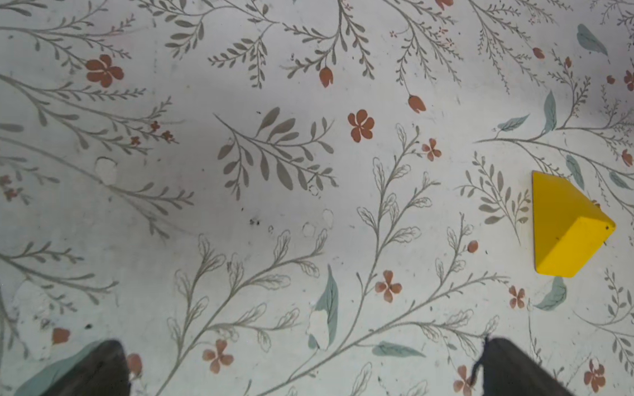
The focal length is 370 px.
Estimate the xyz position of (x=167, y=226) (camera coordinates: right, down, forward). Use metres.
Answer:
(-0.066, 0.011, 0.167)

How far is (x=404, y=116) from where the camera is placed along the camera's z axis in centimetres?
21.3

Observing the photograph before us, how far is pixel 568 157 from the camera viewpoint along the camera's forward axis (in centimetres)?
25.4

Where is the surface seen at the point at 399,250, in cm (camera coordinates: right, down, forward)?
(4.3, 2.5, 20.5)

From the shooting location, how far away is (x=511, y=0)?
25.1 cm

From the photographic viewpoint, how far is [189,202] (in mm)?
171

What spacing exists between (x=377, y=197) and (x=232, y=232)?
3.04 inches

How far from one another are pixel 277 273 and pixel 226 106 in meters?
0.08

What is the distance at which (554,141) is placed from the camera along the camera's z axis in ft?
0.82

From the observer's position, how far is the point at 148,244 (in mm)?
165

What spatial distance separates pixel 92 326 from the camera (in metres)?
0.16

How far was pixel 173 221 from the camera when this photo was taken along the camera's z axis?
16.9 cm

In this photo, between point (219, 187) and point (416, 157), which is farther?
point (416, 157)

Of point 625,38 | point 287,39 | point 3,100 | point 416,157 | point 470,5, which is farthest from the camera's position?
point 625,38

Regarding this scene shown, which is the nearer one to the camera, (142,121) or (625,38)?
(142,121)

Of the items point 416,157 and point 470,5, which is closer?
point 416,157

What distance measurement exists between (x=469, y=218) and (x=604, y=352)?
119mm

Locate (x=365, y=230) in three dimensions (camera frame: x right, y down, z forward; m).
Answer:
(0.024, 0.015, 0.199)

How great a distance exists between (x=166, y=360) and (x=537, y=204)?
0.714 feet

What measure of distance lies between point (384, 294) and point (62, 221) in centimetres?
14.9

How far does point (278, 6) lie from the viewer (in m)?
0.19

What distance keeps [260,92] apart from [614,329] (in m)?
0.26

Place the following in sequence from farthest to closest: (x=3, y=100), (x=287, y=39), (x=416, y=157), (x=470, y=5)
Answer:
(x=470, y=5), (x=416, y=157), (x=287, y=39), (x=3, y=100)
